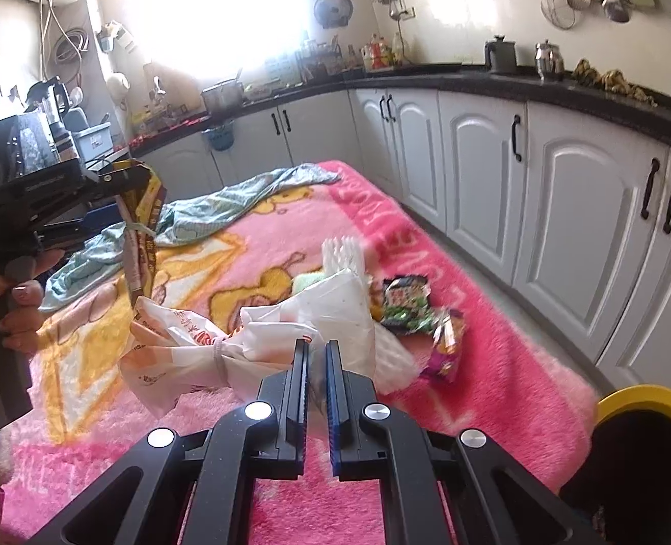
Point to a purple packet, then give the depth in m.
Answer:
[443, 345], 0.245 m

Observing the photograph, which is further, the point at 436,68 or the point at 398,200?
the point at 398,200

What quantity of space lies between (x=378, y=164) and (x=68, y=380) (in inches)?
65.25

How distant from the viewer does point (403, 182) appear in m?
1.45

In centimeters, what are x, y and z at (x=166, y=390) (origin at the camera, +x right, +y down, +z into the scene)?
(-9.4, 6.7, 14.9)

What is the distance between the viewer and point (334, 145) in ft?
5.62

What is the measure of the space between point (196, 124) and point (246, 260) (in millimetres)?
1374

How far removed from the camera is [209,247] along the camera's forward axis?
51.0 cm

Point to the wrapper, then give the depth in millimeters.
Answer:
(141, 248), 204 millimeters

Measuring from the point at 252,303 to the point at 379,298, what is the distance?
15.0 cm

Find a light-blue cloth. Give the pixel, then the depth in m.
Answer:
[227, 202], 0.612 m

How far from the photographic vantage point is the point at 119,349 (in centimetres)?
33.2

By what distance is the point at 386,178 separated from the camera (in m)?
1.62

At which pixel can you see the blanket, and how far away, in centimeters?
(319, 497), 17.6 centimeters

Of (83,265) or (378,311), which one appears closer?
(378,311)

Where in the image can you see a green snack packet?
[403, 305]

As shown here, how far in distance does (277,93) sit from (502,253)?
147.6cm

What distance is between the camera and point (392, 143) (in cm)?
138.1

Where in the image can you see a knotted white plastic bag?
[262,339]

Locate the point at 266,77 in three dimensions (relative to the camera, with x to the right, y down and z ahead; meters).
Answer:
(-0.458, -1.347, 1.815)

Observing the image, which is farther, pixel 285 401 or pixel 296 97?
pixel 296 97

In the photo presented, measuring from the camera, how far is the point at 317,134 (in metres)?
1.65

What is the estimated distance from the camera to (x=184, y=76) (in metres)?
1.63
